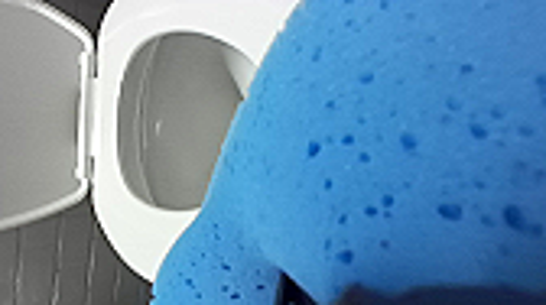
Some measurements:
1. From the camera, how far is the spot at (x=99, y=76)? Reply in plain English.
From the viewpoint of this photo, the spot at (x=99, y=76) is 17.6 inches away.
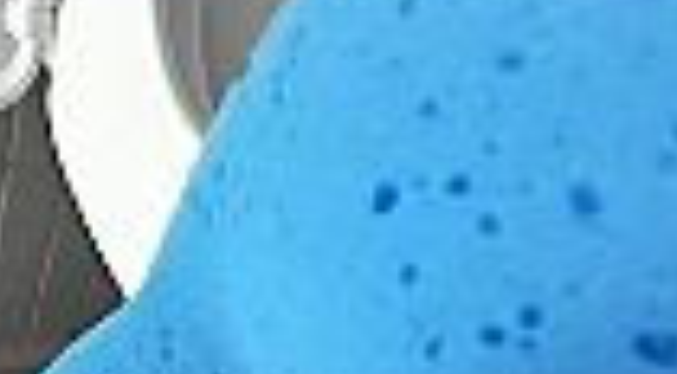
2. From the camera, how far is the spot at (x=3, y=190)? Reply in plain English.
From the viewpoint of this photo, the spot at (x=3, y=190) is 26.1 inches away.
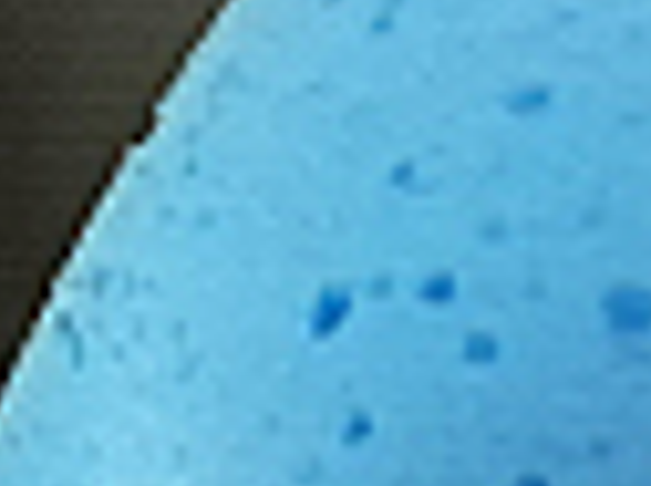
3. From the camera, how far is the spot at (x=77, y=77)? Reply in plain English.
From the viewpoint of this photo, the spot at (x=77, y=77) is 9.7 inches away.
